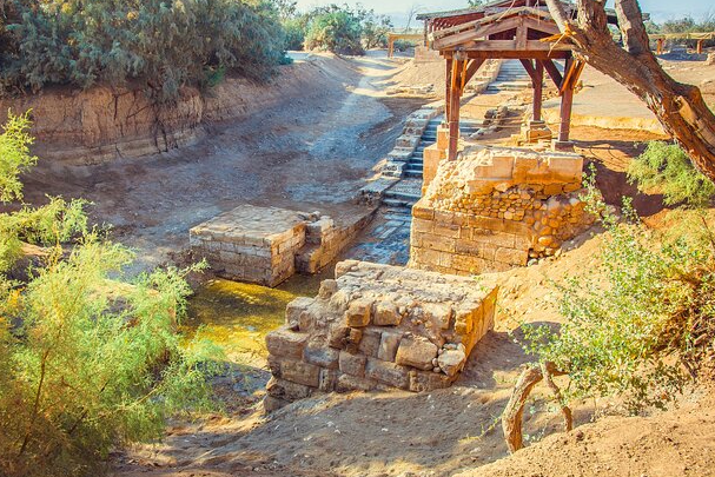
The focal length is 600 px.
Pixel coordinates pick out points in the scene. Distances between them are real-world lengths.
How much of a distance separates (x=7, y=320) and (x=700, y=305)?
465 centimetres

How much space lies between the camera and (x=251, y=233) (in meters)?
11.7

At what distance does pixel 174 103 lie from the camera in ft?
58.8

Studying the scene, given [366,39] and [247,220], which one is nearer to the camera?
[247,220]

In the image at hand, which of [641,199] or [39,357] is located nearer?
[39,357]

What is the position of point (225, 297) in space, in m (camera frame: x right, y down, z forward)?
(-2.45, 1.09, 11.07)

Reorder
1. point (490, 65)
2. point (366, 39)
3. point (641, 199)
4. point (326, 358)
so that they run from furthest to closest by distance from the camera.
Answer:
point (366, 39) > point (490, 65) > point (641, 199) > point (326, 358)

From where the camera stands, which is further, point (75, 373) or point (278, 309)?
point (278, 309)

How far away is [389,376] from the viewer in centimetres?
625

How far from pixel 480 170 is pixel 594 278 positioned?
264cm

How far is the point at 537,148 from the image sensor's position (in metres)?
11.9

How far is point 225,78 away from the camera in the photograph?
836 inches

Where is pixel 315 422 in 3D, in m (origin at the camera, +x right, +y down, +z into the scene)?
(-0.41, 1.79, 5.84)

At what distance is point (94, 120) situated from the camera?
52.0ft

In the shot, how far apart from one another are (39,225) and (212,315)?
5407 mm

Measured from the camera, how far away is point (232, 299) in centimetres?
1097

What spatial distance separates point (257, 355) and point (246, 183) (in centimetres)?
907

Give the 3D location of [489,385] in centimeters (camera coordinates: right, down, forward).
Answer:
(136, 152, 622)

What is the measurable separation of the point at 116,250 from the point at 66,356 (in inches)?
49.6

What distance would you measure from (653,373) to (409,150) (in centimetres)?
1389

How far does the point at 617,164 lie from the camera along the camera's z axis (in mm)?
10936

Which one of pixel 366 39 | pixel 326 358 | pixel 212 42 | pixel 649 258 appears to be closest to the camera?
pixel 649 258

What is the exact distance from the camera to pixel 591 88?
19906 millimetres
